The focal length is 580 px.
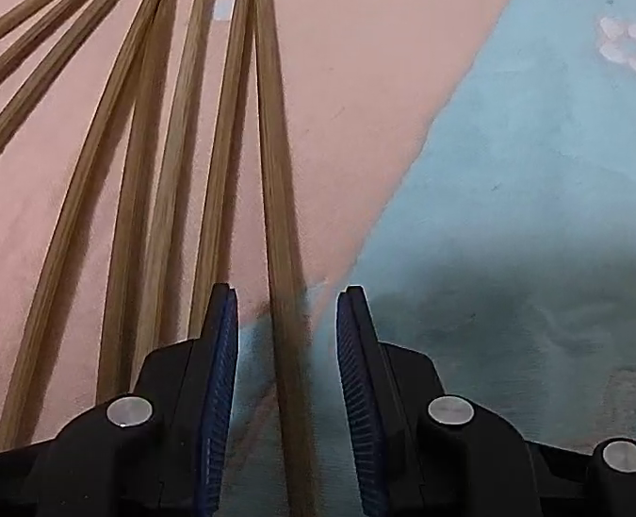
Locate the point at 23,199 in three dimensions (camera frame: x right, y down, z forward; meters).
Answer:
(-0.093, -0.016, 0.167)

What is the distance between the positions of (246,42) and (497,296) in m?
0.132

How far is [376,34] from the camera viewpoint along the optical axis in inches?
8.26

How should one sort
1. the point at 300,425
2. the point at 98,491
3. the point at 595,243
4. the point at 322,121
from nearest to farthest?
the point at 98,491 → the point at 300,425 → the point at 595,243 → the point at 322,121

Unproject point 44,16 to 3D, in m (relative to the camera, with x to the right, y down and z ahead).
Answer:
(-0.119, -0.101, 0.215)

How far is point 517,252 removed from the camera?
15.7 centimetres

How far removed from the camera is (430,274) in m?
0.154

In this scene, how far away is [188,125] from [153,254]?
52 millimetres

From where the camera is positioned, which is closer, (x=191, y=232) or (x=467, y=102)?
(x=191, y=232)

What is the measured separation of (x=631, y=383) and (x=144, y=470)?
0.121 metres

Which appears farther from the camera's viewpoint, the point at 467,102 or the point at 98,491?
the point at 467,102

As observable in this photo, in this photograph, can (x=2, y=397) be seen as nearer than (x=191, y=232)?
Yes

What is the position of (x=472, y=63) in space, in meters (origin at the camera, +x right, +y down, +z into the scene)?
(0.058, -0.070, 0.201)

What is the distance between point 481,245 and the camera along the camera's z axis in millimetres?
158

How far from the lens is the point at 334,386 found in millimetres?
138

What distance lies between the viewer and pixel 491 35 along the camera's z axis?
0.690ft

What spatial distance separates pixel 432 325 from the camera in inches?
5.75

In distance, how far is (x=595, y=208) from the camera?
0.539 feet

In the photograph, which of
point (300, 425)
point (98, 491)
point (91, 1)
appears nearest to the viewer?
point (98, 491)

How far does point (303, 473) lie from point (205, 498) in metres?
0.055

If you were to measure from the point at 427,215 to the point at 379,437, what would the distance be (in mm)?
94

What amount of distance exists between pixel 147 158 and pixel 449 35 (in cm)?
12.4

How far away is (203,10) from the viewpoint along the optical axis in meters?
0.220
